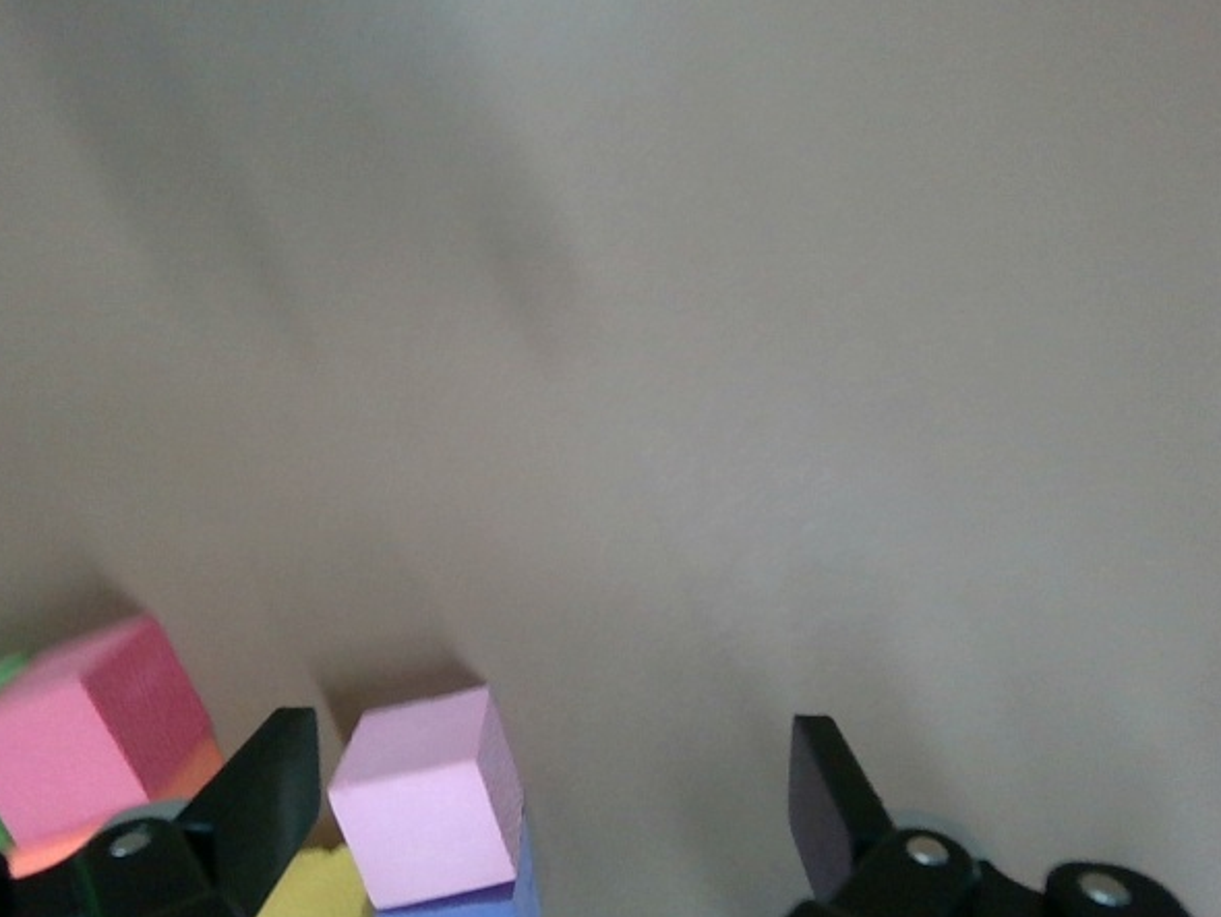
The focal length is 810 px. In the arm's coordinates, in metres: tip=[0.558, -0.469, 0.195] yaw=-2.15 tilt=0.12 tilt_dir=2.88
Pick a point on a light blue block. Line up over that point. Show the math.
Light blue block: at (505, 909)
Where the gripper would land: (566, 498)
Gap right in the picture ≈ -0.031 m
Gap up in the picture ≈ -0.160 m
Picture right, in the arm's axes = (cos(yaw), sin(yaw)) = (cos(-2.15), sin(-2.15)) = (-0.547, -0.837)
Picture up, in the arm's axes = (-sin(yaw), cos(yaw)) = (0.837, -0.547)
Move = gap right × picture right + gap up × picture up = -0.031 × (-0.547, -0.837) + (-0.160) × (0.837, -0.547) = (-0.117, 0.113) m
Goal = tip + move = (0.558, -0.469) + (-0.117, 0.113) = (0.441, -0.356) m
Distance to move = √((-0.117)² + 0.113²) = 0.163 m
Lined up before moving (within 0.02 m)? 0.163 ≥ 0.02, so no
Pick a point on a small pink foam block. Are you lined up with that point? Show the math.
Small pink foam block: at (427, 789)
Where the gripper would land: (566, 498)
Gap right in the picture ≈ -0.059 m
Gap up in the picture ≈ -0.102 m
Picture right, in the arm's axes = (cos(yaw), sin(yaw)) = (cos(-2.15), sin(-2.15)) = (-0.547, -0.837)
Picture up, in the arm's axes = (-sin(yaw), cos(yaw)) = (0.837, -0.547)
Move = gap right × picture right + gap up × picture up = -0.059 × (-0.547, -0.837) + (-0.102) × (0.837, -0.547) = (-0.053, 0.105) m
Goal = tip + move = (0.558, -0.469) + (-0.053, 0.105) = (0.505, -0.364) m
Distance to move = √((-0.053)² + 0.105²) = 0.118 m
Lined up (within 0.02 m)? 0.118 ≥ 0.02, so no
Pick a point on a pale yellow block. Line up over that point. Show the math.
Pale yellow block: at (317, 903)
Where the gripper would land: (566, 498)
Gap right in the picture ≈ -0.121 m
Gap up in the picture ≈ -0.181 m
Picture right, in the arm's axes = (cos(yaw), sin(yaw)) = (cos(-2.15), sin(-2.15)) = (-0.547, -0.837)
Picture up, in the arm's axes = (-sin(yaw), cos(yaw)) = (0.837, -0.547)
Move = gap right × picture right + gap up × picture up = -0.121 × (-0.547, -0.837) + (-0.181) × (0.837, -0.547) = (-0.085, 0.200) m
Goal = tip + move = (0.558, -0.469) + (-0.085, 0.200) = (0.473, -0.269) m
Distance to move = √((-0.085)² + 0.200²) = 0.217 m
Lined up before moving (within 0.02 m)? 0.217 ≥ 0.02, so no
